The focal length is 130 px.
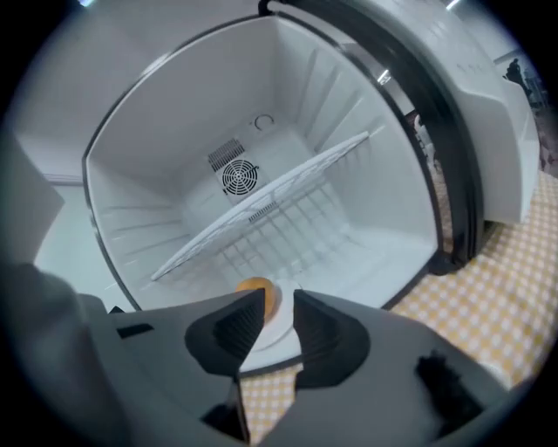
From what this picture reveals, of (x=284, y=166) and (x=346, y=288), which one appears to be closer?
(x=346, y=288)

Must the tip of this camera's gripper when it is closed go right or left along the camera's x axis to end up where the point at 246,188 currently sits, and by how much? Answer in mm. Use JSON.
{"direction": "left", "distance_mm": 70}

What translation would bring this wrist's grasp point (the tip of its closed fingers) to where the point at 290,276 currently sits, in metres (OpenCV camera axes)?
(0.030, 0.069, 0.187)

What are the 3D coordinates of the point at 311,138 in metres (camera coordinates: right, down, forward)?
(0.065, -0.179, 0.244)

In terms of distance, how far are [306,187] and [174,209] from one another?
12.60 inches

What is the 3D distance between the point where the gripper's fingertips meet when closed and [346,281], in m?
0.137

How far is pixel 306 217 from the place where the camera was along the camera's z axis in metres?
0.304

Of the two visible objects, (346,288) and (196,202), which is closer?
(346,288)

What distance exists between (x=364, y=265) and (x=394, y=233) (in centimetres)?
7.6

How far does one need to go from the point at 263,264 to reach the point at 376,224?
0.855 ft

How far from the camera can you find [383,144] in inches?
4.76

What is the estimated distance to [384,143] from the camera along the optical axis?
0.387 feet

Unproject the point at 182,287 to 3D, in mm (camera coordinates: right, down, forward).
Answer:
(-159, 104, 173)

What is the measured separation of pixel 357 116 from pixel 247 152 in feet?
0.770

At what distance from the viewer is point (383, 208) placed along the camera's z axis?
0.602 feet

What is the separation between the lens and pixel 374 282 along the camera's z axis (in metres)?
0.145

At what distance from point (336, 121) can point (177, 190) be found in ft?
1.227

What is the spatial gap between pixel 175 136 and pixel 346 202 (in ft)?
1.257

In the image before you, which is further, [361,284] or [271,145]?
[271,145]

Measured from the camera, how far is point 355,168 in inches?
7.54

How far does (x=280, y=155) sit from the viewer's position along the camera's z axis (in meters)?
0.281

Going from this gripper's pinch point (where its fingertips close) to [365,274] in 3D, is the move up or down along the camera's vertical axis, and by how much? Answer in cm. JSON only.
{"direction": "down", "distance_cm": 2.2}

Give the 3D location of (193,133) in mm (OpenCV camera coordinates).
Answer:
(-180, -188, 212)

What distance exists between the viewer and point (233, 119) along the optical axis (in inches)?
9.53

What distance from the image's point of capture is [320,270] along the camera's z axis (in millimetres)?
252
